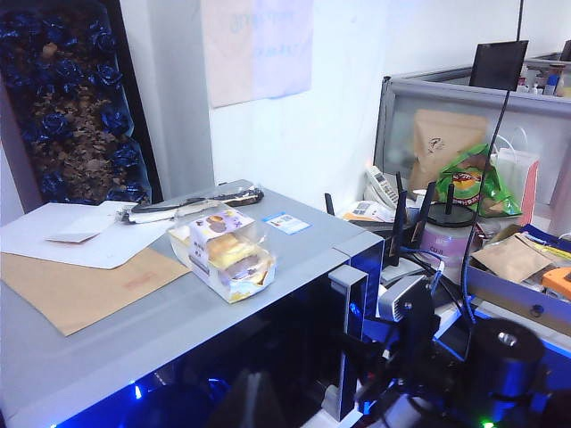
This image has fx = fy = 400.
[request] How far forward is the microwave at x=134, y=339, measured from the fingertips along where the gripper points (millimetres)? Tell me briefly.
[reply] I'd say 202 mm.
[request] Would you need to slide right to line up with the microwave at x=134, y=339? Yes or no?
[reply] no
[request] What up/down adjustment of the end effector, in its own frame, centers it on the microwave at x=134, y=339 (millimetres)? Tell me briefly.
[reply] Shift 198 mm down.
